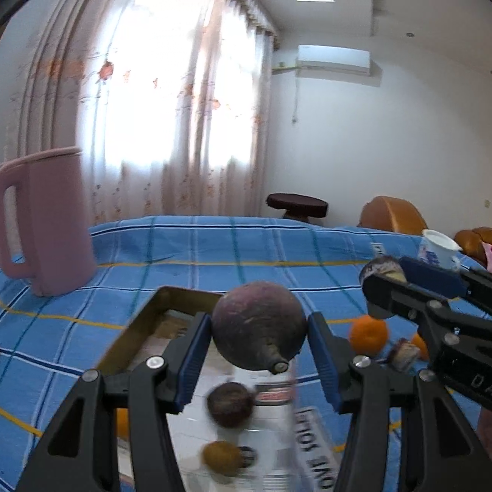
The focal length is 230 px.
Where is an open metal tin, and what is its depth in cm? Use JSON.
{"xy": [140, 322], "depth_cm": 20.0}
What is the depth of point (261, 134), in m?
2.187
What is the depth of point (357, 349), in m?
0.221
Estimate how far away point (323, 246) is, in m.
0.441
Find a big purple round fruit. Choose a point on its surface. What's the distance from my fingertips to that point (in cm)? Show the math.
Where the fingertips would meet: at (258, 319), depth ≈ 13.1 cm
Big purple round fruit: at (260, 328), depth ≈ 10.0 cm
Ahead = object depth - fingertip depth = 10.0 - 13.1 = -3.1 cm
Right of the fingertips ≈ 0.1 cm
Down from the fingertips ≈ -0.4 cm
Distance = √(ahead² + right² + down²) = √((-3.1)² + 0.1² + (-0.4)²) = 3.1 cm
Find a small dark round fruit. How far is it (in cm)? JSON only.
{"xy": [230, 404], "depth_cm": 14.4}
